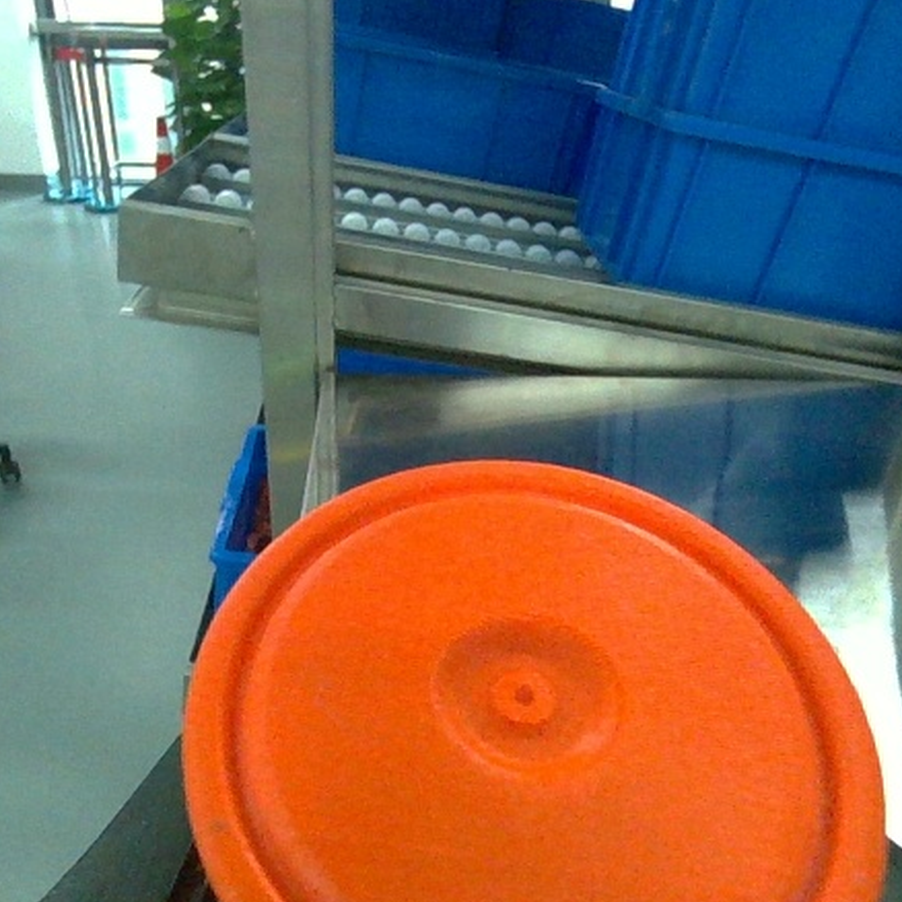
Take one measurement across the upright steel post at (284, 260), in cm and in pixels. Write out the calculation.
True span ≈ 6.3 cm
Edges: (256, 261), (332, 260)
Span in pixels = sqrt((332 - 256)^2 + (261 - 260)^2) = 76 px
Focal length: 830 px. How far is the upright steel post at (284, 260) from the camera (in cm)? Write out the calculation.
Depth = focal length * true span / span in pixels = 830 * 6.3 / 76 = 68.8 cm
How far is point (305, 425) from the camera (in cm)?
76.5
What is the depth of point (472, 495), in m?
0.068
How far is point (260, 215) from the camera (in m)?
0.669
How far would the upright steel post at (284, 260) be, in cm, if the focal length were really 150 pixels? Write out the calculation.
Depth = focal length * true span / span in pixels = 150 * 6.3 / 76 = 12.4 cm
